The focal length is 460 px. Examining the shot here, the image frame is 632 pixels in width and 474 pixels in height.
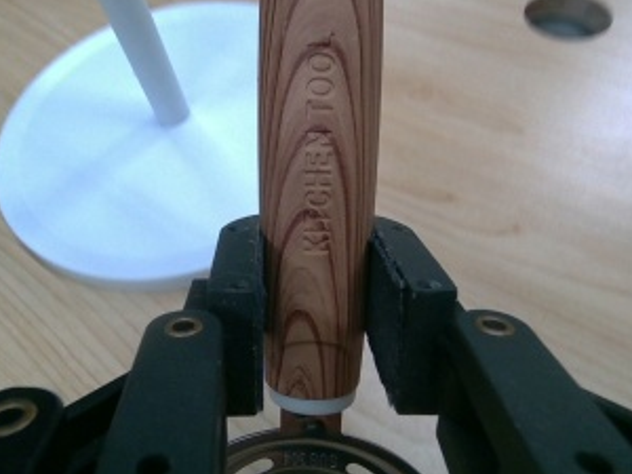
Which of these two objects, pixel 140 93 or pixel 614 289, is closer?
pixel 614 289

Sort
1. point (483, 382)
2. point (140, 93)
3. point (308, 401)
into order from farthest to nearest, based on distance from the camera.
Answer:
point (140, 93) → point (308, 401) → point (483, 382)

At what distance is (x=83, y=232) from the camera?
0.218 meters

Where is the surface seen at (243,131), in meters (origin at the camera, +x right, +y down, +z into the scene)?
(-0.040, -0.057, 0.246)

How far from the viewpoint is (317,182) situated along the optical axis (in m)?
0.087

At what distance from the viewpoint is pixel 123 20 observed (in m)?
0.197

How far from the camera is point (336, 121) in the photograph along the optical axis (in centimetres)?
8.5

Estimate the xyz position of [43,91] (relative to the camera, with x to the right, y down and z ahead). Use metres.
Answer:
(-0.169, -0.090, 0.271)

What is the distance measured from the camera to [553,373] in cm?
6.4

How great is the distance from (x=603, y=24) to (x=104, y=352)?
1.102 ft

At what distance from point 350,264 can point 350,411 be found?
10.9 centimetres

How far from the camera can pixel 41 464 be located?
1.95 inches

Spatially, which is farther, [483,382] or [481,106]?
[481,106]

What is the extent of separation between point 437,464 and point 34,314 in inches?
7.36

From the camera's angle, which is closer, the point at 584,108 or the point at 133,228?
the point at 133,228

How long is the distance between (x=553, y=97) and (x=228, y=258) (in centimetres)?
24.2

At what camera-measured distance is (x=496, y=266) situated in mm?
209

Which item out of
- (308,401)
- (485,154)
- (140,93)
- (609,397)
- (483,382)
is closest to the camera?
(483,382)

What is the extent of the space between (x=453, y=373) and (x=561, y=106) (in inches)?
9.10

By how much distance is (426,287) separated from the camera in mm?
78

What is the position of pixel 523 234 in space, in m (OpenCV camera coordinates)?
(0.095, -0.001, 0.216)

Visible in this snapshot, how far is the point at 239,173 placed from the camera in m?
0.231

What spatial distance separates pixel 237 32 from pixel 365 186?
0.793ft
